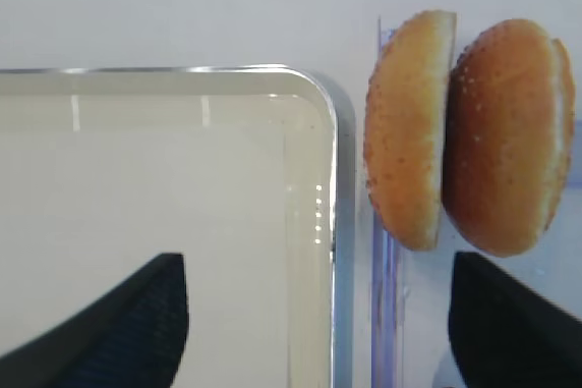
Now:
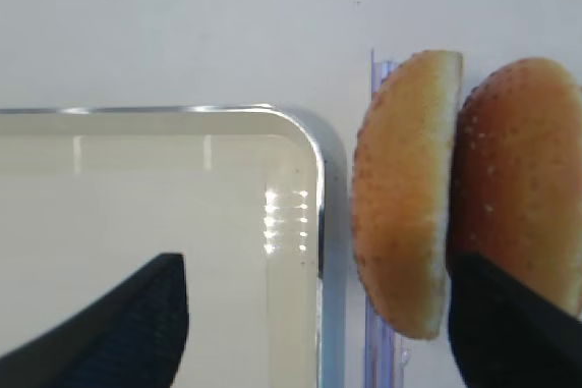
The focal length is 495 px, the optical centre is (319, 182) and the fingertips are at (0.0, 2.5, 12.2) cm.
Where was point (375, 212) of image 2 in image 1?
[385, 136]
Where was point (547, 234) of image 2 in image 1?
[523, 155]
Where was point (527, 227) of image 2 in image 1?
[507, 150]
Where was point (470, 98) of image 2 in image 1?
[463, 54]
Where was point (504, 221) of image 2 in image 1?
[489, 147]
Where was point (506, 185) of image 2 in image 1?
[490, 118]
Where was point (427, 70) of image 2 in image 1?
[427, 23]
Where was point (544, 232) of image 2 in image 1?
[521, 153]
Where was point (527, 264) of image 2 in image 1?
[506, 180]
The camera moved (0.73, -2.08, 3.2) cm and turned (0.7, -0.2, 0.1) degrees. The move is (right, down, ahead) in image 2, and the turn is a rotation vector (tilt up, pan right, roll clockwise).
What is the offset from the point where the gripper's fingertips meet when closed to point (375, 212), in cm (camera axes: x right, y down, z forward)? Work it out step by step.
Same point in image 1: (385, 136)
Lens distortion: small
Corrected for the turn = (385, 136) rotated by (-0.7, 0.2, -0.1) degrees = (387, 142)
Shift in y = 142 - 212 = -70 px
Pixels from centre = 142 - 182 = -40 px
Depth = (focal length * move down - pixels from centre * move ahead) / shift = (495 * (-2.08) - (-40) * 3.2) / (-70) = (-1029.6 - (-128)) / (-70) = -901.6 / (-70) = 12.9 cm
Right of the camera = (x - centre x) * depth / focal length = (375 - 319) * 12.9 / 495 = 1.5 cm
Down from the camera = (y - centre y) * depth / focal length = (212 - 182) * 12.9 / 495 = 0.8 cm
From the fingertips = (right, down, depth) - fingertips = (1.5, 0.8, 12.9) - (0.0, 2.5, 12.2) = (1.5, -1.7, 0.7) cm
Would closing now pinch that exact spot? maybe
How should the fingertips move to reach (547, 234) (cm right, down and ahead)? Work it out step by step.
Same point in image 1: (523, 155)
Lens distortion: small
Corrected for the turn = (523, 155) rotated by (-0.7, 0.2, -0.1) degrees = (525, 161)
Shift in y = 161 - 234 = -73 px
Pixels from centre = 161 - 182 = -21 px
Depth = (focal length * move down - pixels from centre * move ahead) / shift = (495 * (-2.08) - (-21) * 3.2) / (-73) = (-1029.6 - (-67.2)) / (-73) = -962.4 / (-73) = 13.2 cm
Right of the camera = (x - centre x) * depth / focal length = (547 - 319) * 13.2 / 495 = 6.1 cm
Down from the camera = (y - centre y) * depth / focal length = (234 - 182) * 13.2 / 495 = 1.4 cm
From the fingertips = (right, down, depth) - fingertips = (6.1, 1.4, 13.2) - (0.0, 2.5, 12.2) = (6.1, -1.1, 1.0) cm
Would closing now pinch that exact spot? no
